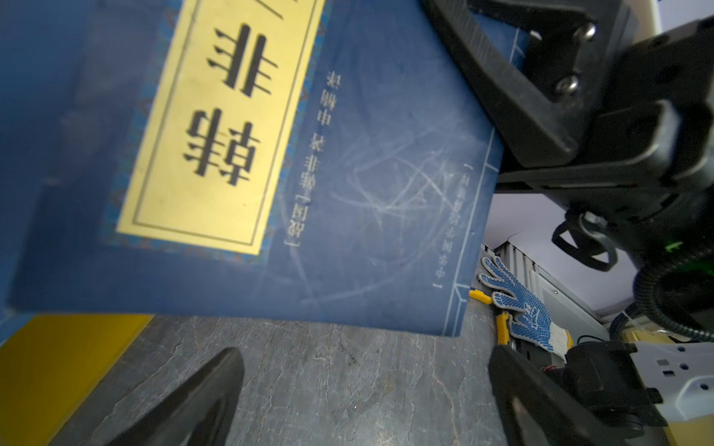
Estimate the camera's range to pixel [453, 56].
Roughly 4 inches from the viewpoint.
Is pixel [465, 101] less than 9 inches out from the lens? Write 1 for yes and 0 for no.
1
Let me know the depth of pixel [504, 326].
Its depth is about 16 inches.
Who's closer to the camera, pixel [357, 126] or pixel [170, 191]?
Pixel [170, 191].
Tell me the distance from the camera to pixel [355, 299].
4 inches, roughly.
Straight-line distance, pixel [504, 326] to pixel [453, 56]?
Looks like 18 inches.
dist pixel [465, 101] to pixel [170, 191]?
They're about 4 inches apart.
Estimate the camera's range to pixel [566, 42].
Somewhere near 4 inches.
